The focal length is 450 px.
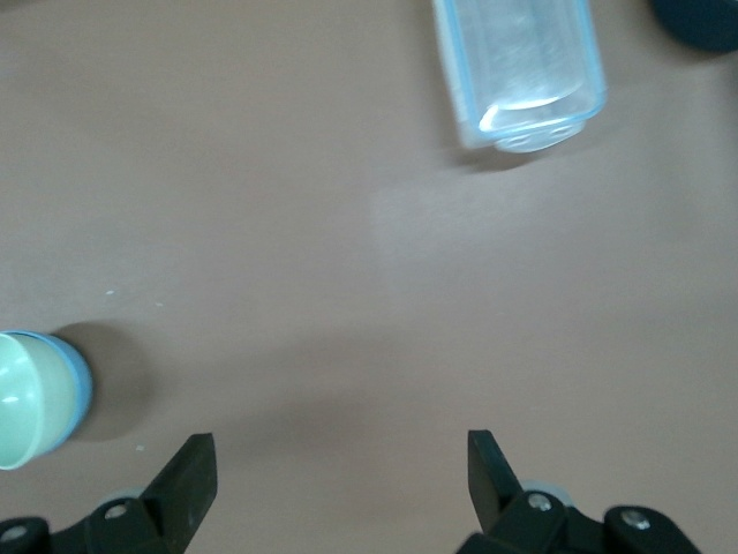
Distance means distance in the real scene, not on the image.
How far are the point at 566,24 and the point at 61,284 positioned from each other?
597mm

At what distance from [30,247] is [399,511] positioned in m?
0.512

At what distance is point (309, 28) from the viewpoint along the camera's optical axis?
486 mm

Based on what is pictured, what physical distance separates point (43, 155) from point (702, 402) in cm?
78.5

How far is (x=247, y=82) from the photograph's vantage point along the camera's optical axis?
0.490 meters

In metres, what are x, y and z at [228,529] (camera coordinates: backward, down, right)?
(-0.505, 0.285, -0.163)

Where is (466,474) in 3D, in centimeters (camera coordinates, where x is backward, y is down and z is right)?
(-49.6, 21.9, 10.5)

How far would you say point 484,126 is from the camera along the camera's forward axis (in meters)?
0.429

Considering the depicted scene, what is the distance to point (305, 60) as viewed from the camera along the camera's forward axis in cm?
48.7

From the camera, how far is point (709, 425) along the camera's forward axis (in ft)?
1.603

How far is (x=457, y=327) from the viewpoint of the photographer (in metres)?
0.493

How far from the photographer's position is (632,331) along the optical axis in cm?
48.8

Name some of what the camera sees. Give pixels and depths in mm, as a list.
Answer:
- green bowl (25, 398): 452 mm

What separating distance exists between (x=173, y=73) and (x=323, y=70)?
0.167 meters

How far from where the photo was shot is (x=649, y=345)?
19.20 inches
